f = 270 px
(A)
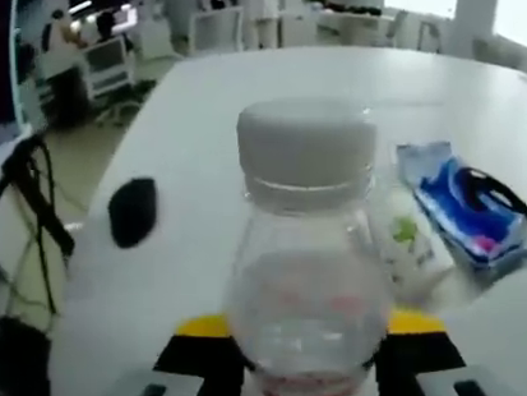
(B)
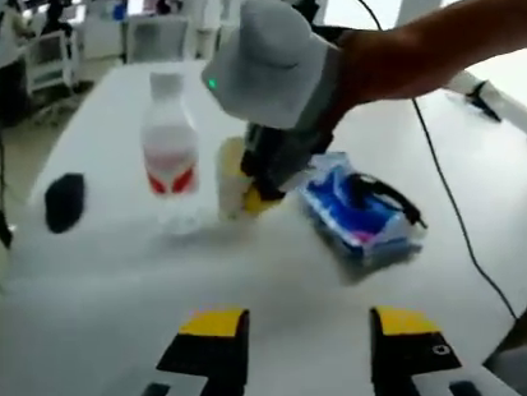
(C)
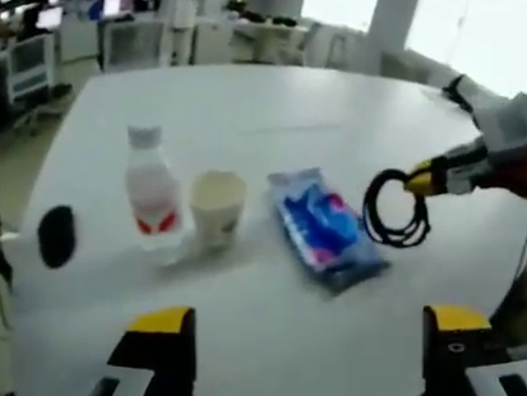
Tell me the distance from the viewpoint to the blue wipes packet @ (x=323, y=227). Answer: 0.356m
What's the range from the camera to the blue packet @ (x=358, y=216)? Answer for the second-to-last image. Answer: 0.315m
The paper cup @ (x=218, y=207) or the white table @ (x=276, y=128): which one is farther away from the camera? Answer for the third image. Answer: The white table
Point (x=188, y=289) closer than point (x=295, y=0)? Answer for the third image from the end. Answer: Yes
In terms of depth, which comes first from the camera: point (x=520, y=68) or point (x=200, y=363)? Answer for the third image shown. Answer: Point (x=200, y=363)
